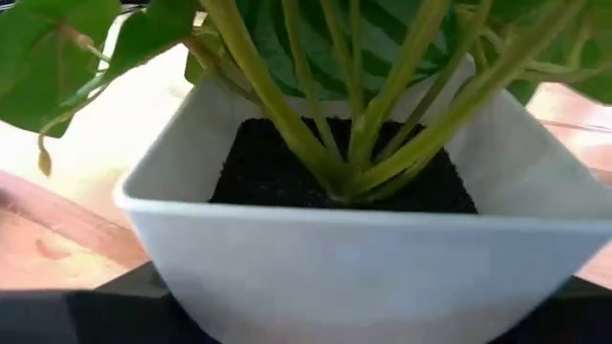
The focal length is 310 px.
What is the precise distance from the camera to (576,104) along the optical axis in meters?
0.216

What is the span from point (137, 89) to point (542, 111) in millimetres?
294

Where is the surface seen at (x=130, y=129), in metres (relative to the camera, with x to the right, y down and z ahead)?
(-0.111, -0.028, 0.196)

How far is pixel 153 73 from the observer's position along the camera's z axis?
26.0 cm

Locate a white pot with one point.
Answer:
(363,240)

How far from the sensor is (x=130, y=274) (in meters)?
0.061

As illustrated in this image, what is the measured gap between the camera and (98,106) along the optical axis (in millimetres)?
216

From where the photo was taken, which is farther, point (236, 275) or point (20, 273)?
point (20, 273)

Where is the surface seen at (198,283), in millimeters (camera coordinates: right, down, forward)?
(-19, 20, 56)

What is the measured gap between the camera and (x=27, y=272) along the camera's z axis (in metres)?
0.116

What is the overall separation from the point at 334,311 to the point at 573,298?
0.039 meters

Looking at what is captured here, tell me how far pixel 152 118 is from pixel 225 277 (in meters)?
0.184

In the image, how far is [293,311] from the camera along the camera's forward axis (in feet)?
0.198

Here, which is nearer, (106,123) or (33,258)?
(33,258)

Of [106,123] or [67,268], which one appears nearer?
[67,268]

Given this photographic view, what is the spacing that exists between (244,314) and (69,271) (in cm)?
9.6

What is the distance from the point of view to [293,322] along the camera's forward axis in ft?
0.204

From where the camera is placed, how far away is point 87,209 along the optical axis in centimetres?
14.2
